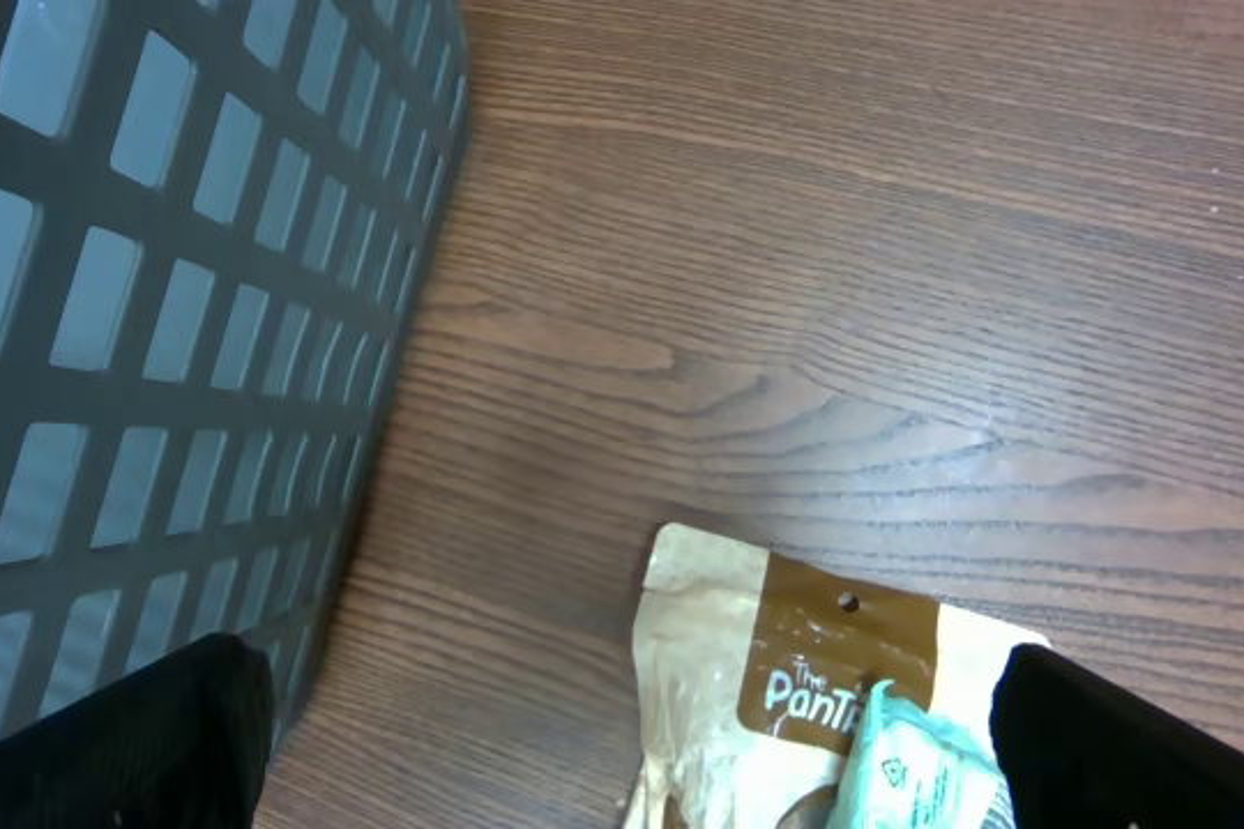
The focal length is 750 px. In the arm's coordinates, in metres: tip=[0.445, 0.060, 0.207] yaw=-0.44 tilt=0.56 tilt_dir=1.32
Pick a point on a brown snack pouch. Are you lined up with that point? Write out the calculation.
Brown snack pouch: pixel (770, 636)
Where the gripper would land: (677, 550)
Offset right in the picture ~ 0.035 m
Offset up in the picture ~ -0.030 m
Picture right, in the arm's axes = (cos(yaw), sin(yaw)) = (cos(-0.44), sin(-0.44)) = (0.905, -0.426)
Picture up, in the arm's axes = (-sin(yaw), cos(yaw)) = (0.426, 0.905)
Move = offset right * picture right + offset up * picture up = 0.035 * (0.905, -0.426) + (-0.030) * (0.426, 0.905) = (0.019, -0.042) m
New position = tip + move = (0.445, 0.060) + (0.019, -0.042) = (0.464, 0.018) m
Distance to move = sqrt(0.019**2 + (-0.042)**2) = 0.046 m
Lined up (within 0.02 m)? 0.046 >= 0.02, so no
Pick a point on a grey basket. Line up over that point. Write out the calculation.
Grey basket: pixel (171, 162)
Where the gripper would land: (677, 550)
Offset right in the picture ~ -0.090 m
Offset up in the picture ~ 0.086 m
Picture right, in the arm's axes = (cos(yaw), sin(yaw)) = (cos(-0.44), sin(-0.44)) = (0.905, -0.426)
Picture up, in the arm's axes = (-sin(yaw), cos(yaw)) = (0.426, 0.905)
Move = offset right * picture right + offset up * picture up = -0.090 * (0.905, -0.426) + 0.086 * (0.426, 0.905) = (-0.045, 0.116) m
New position = tip + move = (0.445, 0.060) + (-0.045, 0.116) = (0.400, 0.176) m
Distance to move = sqrt((-0.045)**2 + 0.116**2) = 0.124 m
Lined up already (within 0.02 m)? 0.124 >= 0.02, so no
